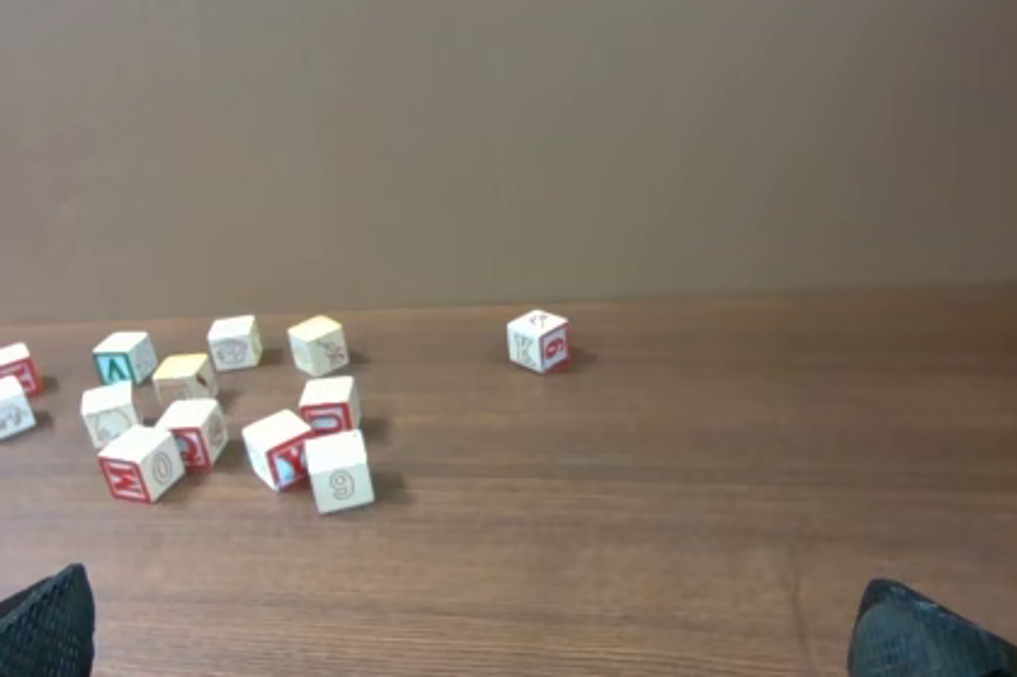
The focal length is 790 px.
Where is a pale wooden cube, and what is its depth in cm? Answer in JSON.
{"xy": [192, 418], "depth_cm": 46.5}
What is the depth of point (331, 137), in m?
0.606
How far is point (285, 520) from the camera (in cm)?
41.7
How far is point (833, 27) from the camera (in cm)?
52.4
